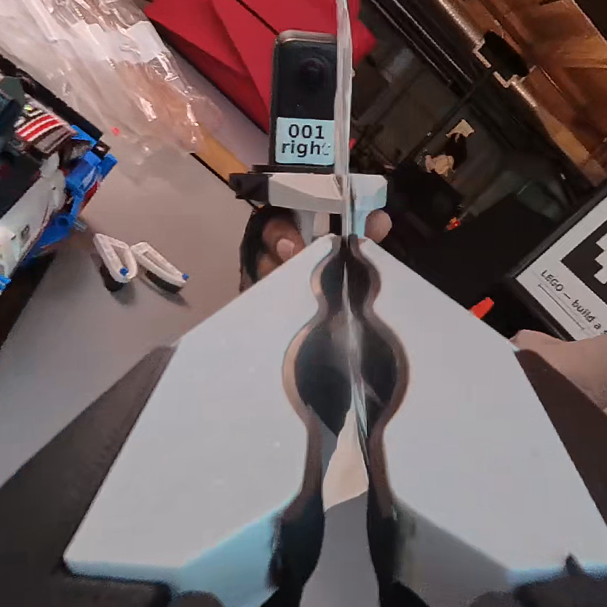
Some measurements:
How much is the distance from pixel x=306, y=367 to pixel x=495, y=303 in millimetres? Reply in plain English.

That's roughly 1054mm.

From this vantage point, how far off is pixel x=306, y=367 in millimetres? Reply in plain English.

Somewhere near 99mm.

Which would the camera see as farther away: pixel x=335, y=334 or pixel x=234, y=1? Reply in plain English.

Probably pixel x=234, y=1.

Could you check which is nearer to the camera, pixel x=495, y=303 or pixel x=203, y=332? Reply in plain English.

Pixel x=203, y=332 is closer to the camera.

